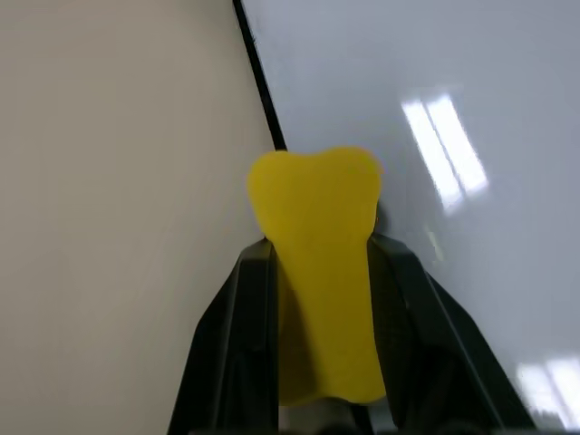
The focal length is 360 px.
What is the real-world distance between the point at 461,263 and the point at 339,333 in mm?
50

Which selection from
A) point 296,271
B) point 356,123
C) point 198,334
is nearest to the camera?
point 198,334

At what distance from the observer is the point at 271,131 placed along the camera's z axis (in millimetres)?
138

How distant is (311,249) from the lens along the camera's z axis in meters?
0.092

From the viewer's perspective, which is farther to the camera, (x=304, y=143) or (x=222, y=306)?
(x=304, y=143)

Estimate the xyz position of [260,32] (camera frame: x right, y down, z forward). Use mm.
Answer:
(-10, -78, 149)

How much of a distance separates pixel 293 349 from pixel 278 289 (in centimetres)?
1.5

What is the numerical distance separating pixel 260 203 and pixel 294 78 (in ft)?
0.227

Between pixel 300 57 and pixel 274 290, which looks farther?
pixel 300 57

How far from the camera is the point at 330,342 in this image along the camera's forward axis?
0.085 metres

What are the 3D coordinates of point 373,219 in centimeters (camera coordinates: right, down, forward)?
(2.3, 0.1, 9.4)

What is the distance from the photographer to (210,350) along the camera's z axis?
2.47 inches

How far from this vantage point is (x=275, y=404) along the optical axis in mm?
68

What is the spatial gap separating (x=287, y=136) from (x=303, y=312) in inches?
2.83

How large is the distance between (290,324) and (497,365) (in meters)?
0.044

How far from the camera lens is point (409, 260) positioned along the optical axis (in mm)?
77

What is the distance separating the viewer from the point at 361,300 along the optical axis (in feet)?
0.289

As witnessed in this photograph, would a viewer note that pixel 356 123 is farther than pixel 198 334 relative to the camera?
Yes

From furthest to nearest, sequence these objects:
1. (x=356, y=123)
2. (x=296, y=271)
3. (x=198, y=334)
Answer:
(x=356, y=123)
(x=296, y=271)
(x=198, y=334)

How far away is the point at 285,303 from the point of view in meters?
0.089

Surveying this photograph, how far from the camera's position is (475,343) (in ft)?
0.204

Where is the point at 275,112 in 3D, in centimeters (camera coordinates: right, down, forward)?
(-0.4, -4.1, 13.9)

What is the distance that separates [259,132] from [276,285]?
6.7 centimetres
